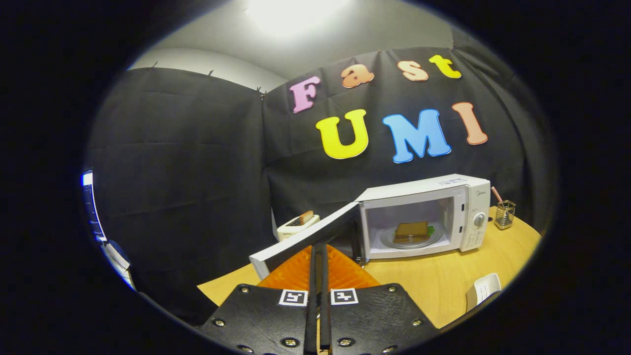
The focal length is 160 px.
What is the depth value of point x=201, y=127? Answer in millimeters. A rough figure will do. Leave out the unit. 739
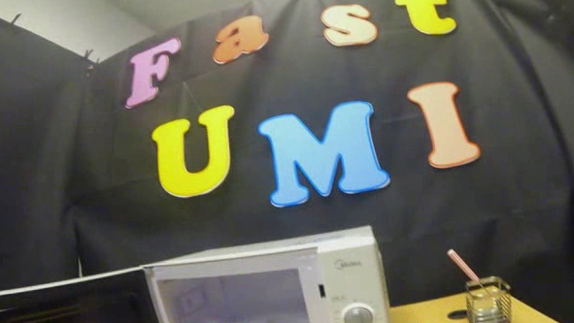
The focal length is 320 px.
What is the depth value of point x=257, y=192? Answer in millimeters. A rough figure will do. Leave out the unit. 929
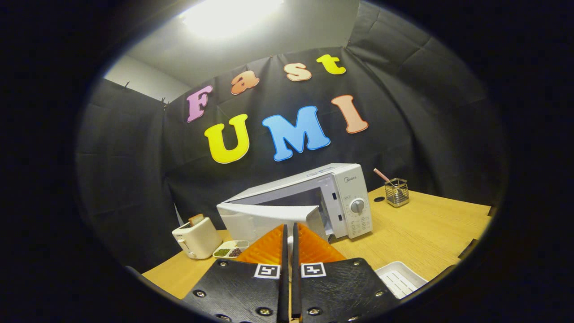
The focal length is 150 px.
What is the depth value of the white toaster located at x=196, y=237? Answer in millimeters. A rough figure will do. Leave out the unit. 414
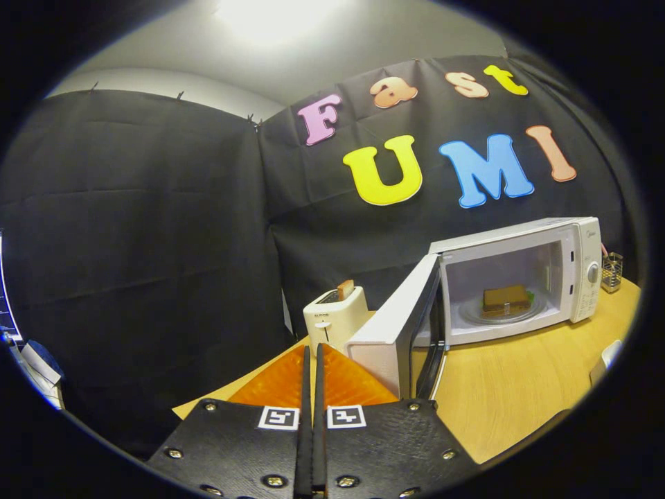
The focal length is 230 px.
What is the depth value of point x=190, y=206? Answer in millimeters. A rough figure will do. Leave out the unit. 778
